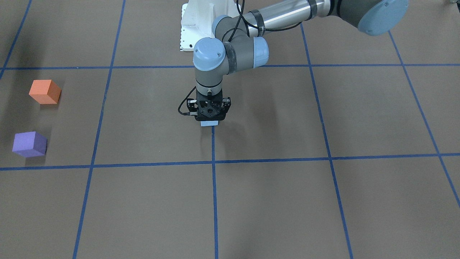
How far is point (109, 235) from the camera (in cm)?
72.8
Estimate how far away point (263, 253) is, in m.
0.726
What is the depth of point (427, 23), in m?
1.164
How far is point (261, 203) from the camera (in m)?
0.784
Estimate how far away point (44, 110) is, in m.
0.881
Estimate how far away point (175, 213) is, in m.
0.760
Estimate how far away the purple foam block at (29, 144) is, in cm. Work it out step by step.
Edges: (29, 131), (29, 157)
Physical size: about 8.5 cm
Size in the image = 157 - 131 = 26 px
Focal length: about 250 px
Depth = focal length * physical size / size in the image = 250 * 8.5 / 26 = 81.7 cm
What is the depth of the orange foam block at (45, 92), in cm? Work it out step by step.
Edges: (45, 80), (45, 104)
Physical size: about 8.4 cm
Size in the image = 104 - 80 = 24 px
Depth = focal length * physical size / size in the image = 250 * 8.4 / 24 = 87.5 cm
